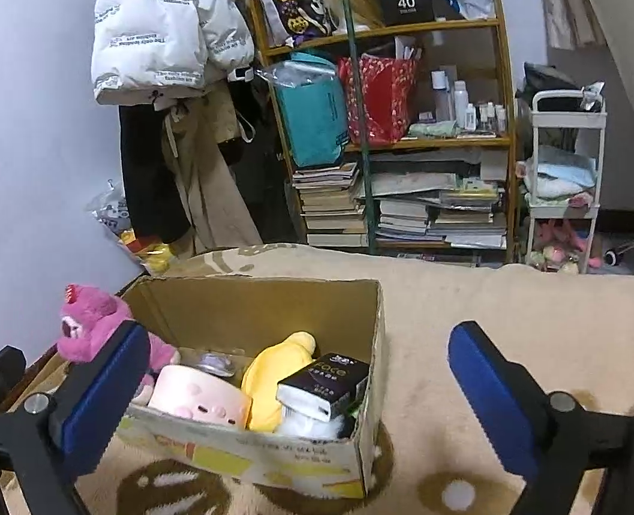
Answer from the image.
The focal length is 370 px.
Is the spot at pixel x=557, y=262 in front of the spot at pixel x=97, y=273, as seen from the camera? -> Yes
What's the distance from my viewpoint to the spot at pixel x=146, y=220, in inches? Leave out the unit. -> 42.9
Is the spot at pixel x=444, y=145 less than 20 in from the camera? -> No
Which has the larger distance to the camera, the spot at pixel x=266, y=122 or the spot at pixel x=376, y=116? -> spot at pixel x=266, y=122
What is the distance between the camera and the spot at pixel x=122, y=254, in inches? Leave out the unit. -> 49.7
